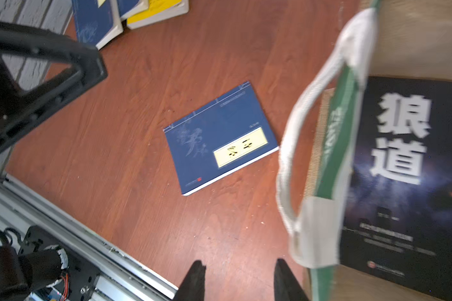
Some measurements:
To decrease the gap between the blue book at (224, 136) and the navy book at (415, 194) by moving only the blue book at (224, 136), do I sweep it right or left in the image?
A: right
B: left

A

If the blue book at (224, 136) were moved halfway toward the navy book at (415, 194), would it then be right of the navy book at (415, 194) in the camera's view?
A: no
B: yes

A

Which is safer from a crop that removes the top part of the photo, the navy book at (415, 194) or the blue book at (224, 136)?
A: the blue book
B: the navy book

B

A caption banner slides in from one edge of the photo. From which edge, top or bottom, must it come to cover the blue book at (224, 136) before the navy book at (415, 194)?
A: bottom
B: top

B

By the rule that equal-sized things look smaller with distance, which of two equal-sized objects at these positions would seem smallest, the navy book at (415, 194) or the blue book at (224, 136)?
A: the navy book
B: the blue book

B

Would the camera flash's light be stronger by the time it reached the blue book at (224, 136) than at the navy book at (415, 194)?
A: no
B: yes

A

